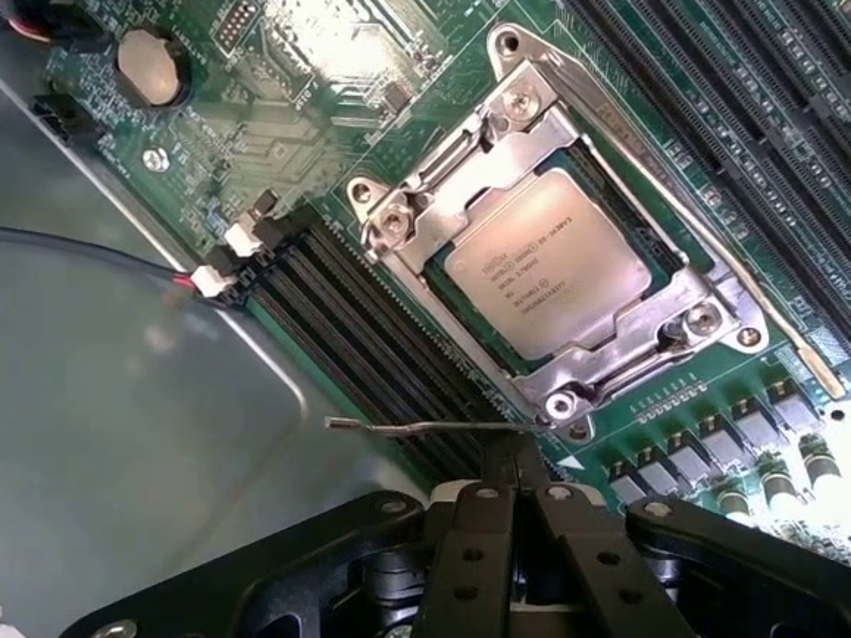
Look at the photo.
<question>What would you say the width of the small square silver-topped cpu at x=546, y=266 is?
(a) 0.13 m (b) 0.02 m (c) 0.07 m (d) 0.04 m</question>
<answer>d</answer>
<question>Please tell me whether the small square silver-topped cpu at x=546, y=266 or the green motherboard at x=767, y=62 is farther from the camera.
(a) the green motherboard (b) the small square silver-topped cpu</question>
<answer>b</answer>
